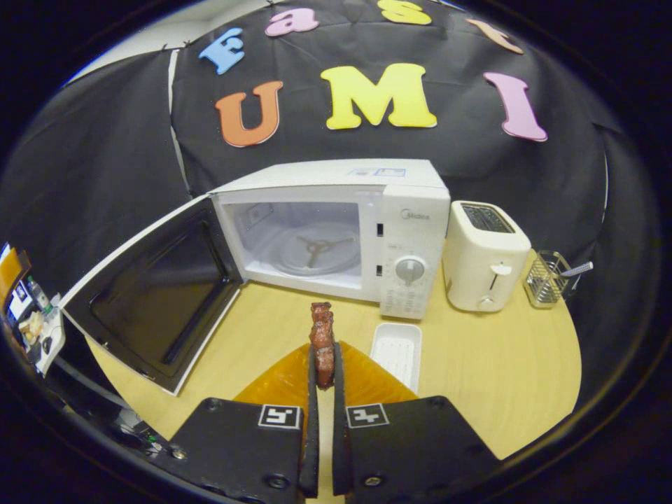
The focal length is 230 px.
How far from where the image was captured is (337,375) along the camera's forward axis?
9.6 centimetres

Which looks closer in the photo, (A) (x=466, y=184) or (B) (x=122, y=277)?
(B) (x=122, y=277)

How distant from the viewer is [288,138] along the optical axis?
67.6 centimetres

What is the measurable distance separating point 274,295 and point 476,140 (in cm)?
75.7

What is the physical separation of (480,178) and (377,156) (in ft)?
1.151

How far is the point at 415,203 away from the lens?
25.0 centimetres

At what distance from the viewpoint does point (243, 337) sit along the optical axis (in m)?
0.359

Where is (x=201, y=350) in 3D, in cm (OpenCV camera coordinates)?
(-24.0, 20.3, 31.6)

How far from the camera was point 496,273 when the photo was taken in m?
0.309

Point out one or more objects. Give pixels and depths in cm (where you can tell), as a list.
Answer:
- food (322,339): 12.5 cm
- counter (496,365)
- microwave (331,234): 59.2 cm

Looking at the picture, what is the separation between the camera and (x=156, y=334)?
23.9 centimetres

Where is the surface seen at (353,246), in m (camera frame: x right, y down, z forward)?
(0.042, -0.014, 0.525)

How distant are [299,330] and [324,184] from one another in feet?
0.919

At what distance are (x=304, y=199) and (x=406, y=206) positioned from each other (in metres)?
0.152

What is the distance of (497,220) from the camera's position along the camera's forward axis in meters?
0.377

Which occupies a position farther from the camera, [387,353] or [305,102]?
[305,102]

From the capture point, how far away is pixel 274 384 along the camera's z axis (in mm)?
83

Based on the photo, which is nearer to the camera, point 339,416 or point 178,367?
point 339,416
